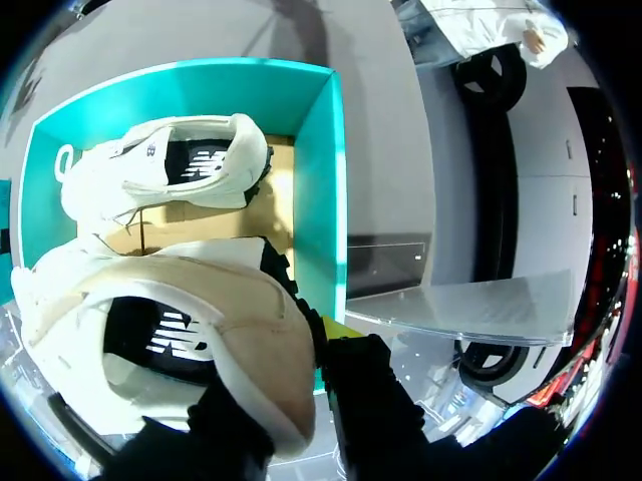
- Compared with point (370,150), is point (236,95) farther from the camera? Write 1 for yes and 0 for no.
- 0
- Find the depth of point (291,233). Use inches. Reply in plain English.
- Point (291,233) has a depth from the camera of 11.1 in.
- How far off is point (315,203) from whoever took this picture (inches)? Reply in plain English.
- In camera coordinates, point (315,203) has a depth of 7.8 in.
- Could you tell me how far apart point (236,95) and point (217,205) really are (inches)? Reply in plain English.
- The real-world distance between point (236,95) and point (217,205) is approximately 5.1 in.
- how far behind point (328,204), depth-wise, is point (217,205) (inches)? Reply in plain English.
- From the camera, point (217,205) is more distant than point (328,204) by 2.6 in.
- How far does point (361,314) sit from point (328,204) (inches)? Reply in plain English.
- The estimated distance from point (361,314) to point (328,204) is 4.7 in.
